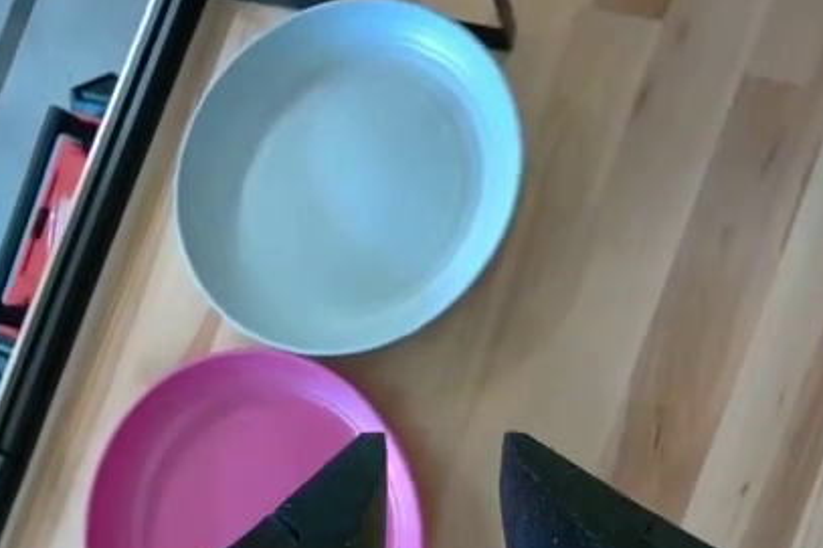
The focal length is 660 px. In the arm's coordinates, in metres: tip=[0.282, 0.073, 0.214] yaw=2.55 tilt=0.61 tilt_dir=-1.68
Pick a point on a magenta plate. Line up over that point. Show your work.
Magenta plate: at (251, 415)
Spot straight below the gripper: (559, 468)
Error right in the picture ≈ -0.165 m
Error up in the picture ≈ 0.030 m
Picture right, in the arm's axes = (cos(yaw), sin(yaw)) = (cos(2.55), sin(2.55)) = (-0.830, 0.558)
Picture up, in the arm's axes = (-sin(yaw), cos(yaw)) = (-0.558, -0.830)
Move = error right × picture right + error up × picture up = -0.165 × (-0.830, 0.558) + 0.030 × (-0.558, -0.830) = (0.120, -0.117) m
Target = tip + move = (0.282, 0.073) + (0.120, -0.117) = (0.402, -0.044) m
Distance to move = √(0.120² + (-0.117)²) = 0.168 m
Lined up before moving (within 0.02 m)? 0.168 ≥ 0.02, so no
